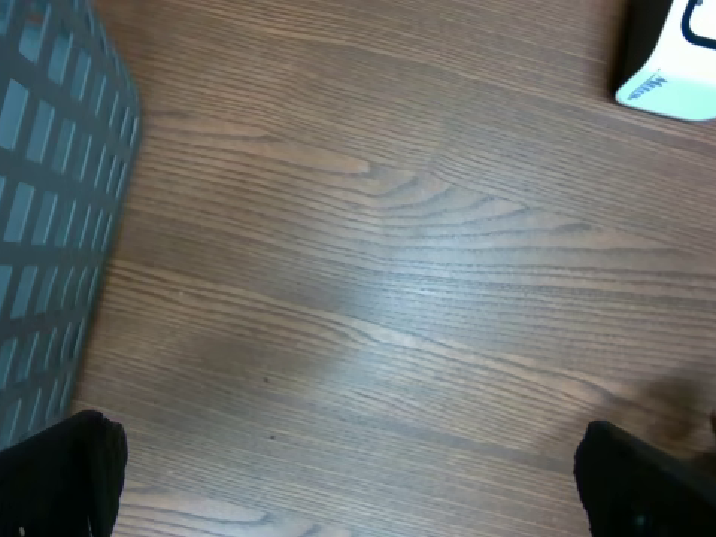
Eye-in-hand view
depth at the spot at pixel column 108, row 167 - 0.315 meters
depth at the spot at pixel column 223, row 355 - 0.373 meters
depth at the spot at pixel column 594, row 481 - 0.090 meters
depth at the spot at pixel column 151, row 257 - 0.371 meters
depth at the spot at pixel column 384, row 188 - 0.388 meters
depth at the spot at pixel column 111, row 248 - 0.365 meters
